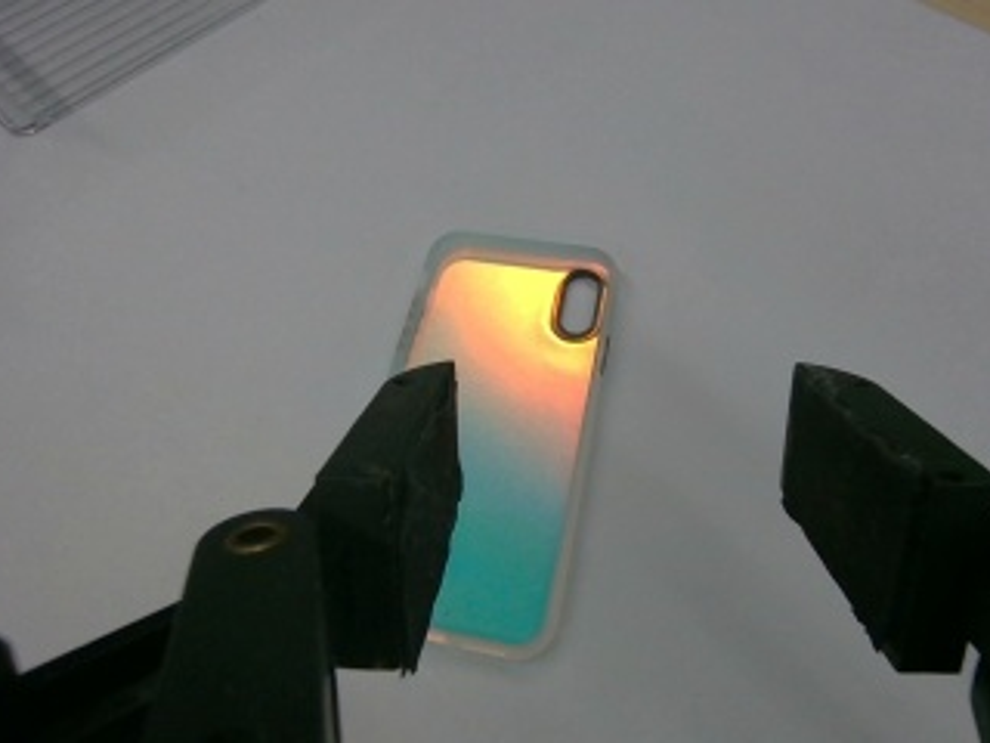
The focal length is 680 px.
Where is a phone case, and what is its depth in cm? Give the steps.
Location: (496, 304)
Edge pixels: (451, 641), (520, 242)
Size in the image = √((520 − 451)² + (641 − 242)²) = 405 px
Actual size ≈ 14.9 cm
Distance from the camera = focal length × actual size ÷ size in the image = 680 × 14.9 ÷ 405 = 25.0 cm
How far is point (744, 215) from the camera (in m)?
0.276
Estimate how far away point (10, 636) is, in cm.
20.7
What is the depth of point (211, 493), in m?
0.226
